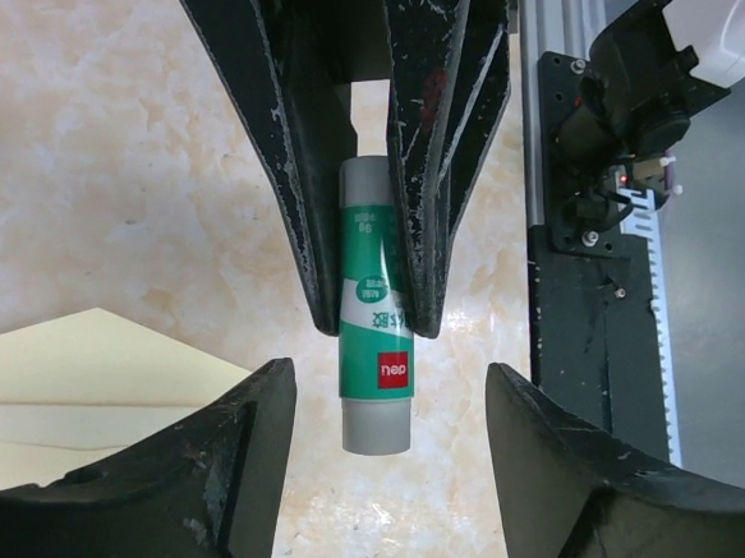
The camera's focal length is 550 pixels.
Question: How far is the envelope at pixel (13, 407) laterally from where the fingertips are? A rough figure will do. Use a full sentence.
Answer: The horizontal offset in the image from the tool tip to the envelope at pixel (13, 407) is 22 centimeters left.

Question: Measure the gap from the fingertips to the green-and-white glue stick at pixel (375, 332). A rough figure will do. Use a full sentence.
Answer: The green-and-white glue stick at pixel (375, 332) is located 2 centimeters from the end effector's fingertips.

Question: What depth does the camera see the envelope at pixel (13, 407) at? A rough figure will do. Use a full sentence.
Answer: The camera sees the envelope at pixel (13, 407) at a depth of 32 centimeters.

